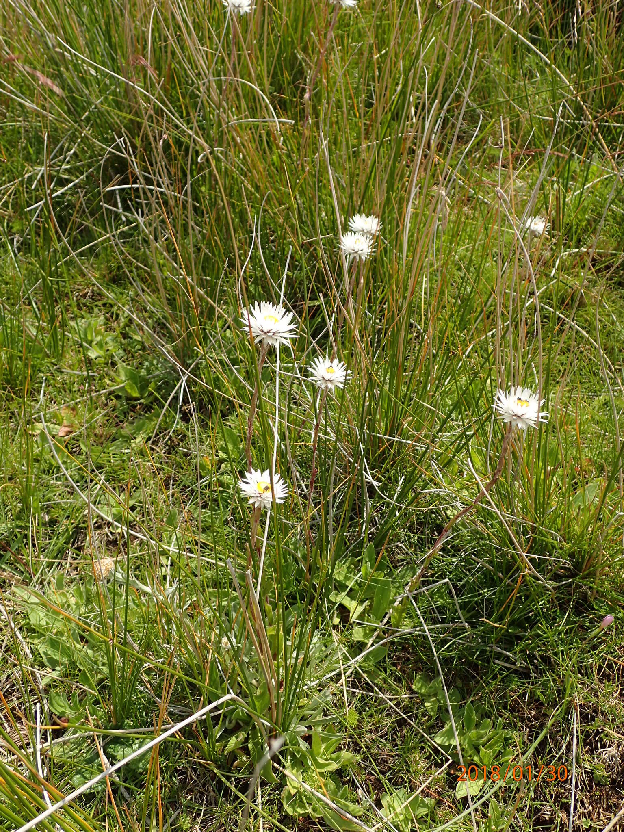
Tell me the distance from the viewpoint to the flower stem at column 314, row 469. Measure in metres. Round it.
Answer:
0.62 m.
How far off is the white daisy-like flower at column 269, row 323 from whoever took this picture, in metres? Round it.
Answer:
0.61 m.
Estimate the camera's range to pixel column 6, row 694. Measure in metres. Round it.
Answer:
0.69 m.
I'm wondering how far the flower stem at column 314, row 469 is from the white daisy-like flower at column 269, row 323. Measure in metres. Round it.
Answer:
0.09 m.
